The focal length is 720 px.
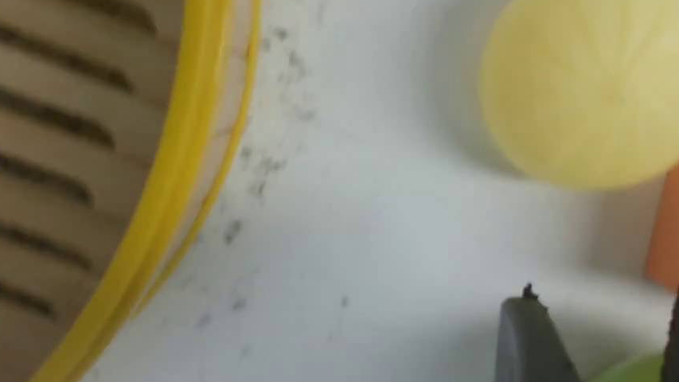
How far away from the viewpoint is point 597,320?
205 mm

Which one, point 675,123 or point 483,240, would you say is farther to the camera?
point 483,240

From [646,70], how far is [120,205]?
0.125 meters

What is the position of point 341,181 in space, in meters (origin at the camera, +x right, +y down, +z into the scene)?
(0.001, -0.003, 0.202)

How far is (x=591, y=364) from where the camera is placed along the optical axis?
0.677 feet

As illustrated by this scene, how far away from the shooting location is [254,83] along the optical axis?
7.79 inches

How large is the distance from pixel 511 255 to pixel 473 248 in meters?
0.011

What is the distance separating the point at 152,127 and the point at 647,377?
0.127 meters

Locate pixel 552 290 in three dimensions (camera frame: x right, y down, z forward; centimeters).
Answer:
(5.9, 2.8, 20.4)

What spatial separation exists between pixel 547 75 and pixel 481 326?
76 mm

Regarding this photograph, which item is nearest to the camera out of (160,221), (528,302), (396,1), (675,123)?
(528,302)

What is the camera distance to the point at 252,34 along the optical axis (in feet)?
0.607

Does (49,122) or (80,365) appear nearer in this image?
(80,365)

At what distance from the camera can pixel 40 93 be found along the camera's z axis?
170 millimetres

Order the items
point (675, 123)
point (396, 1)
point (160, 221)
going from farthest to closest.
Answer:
point (396, 1)
point (675, 123)
point (160, 221)

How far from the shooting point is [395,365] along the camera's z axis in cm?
20.7

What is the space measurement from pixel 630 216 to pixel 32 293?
158 millimetres

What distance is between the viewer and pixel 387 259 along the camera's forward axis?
0.204 meters

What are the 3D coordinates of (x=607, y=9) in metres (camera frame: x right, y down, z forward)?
(0.060, -0.041, 0.163)

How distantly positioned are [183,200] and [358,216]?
74mm

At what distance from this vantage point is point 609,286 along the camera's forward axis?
0.670 feet

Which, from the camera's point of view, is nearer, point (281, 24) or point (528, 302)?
point (528, 302)

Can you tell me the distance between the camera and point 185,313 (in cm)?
20.5
